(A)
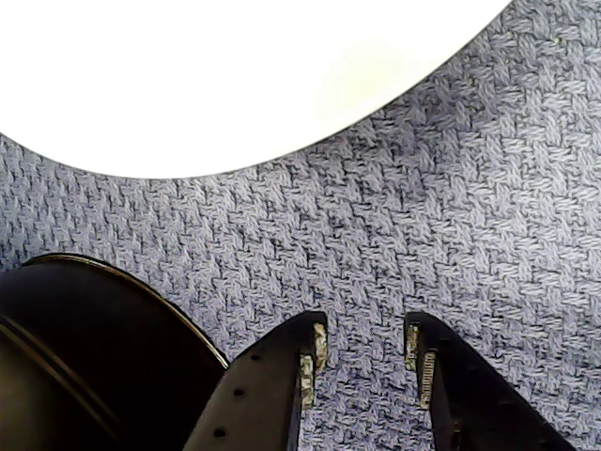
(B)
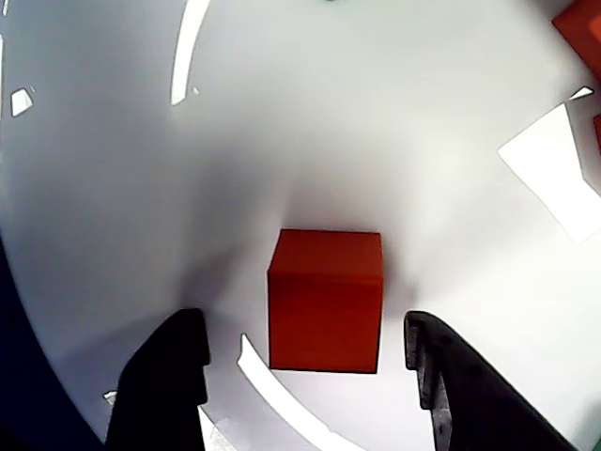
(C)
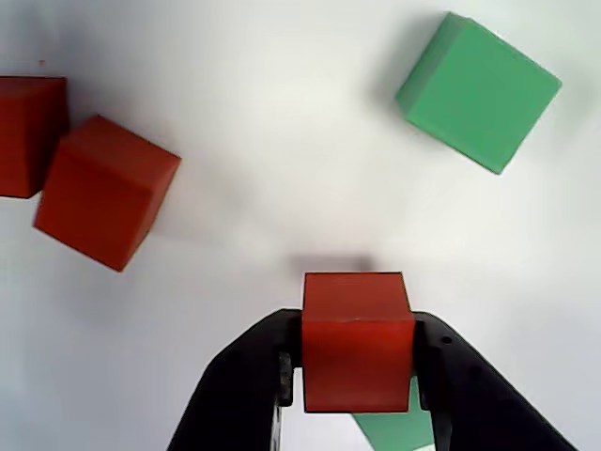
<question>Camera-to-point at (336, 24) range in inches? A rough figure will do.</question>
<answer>4 inches</answer>
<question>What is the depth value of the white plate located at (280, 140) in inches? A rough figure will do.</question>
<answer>4 inches</answer>
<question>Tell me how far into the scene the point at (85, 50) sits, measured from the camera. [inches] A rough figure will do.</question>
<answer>4 inches</answer>
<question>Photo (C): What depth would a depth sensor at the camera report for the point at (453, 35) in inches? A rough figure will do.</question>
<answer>3 inches</answer>
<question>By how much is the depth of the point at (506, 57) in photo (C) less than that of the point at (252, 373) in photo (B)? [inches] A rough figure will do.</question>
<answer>1 inch</answer>
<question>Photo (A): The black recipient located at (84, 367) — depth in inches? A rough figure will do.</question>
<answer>4 inches</answer>
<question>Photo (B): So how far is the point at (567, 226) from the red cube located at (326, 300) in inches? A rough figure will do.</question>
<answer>2 inches</answer>
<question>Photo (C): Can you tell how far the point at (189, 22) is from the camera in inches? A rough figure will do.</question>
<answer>4 inches</answer>
